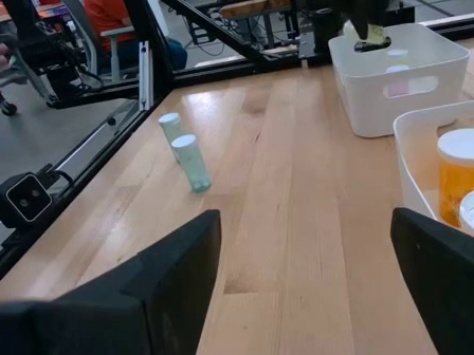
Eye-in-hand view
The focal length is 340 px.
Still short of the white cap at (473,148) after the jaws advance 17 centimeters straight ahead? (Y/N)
N
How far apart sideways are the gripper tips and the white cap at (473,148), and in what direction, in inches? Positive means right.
+4.9
